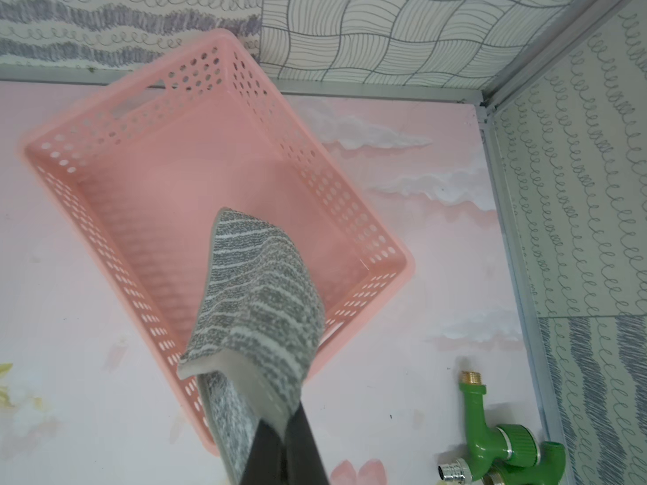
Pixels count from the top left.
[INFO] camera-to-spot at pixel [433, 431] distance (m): 0.378
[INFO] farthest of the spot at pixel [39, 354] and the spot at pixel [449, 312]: spot at pixel [449, 312]
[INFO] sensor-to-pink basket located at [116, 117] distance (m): 0.318
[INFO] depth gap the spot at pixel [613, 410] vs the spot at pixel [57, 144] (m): 0.135
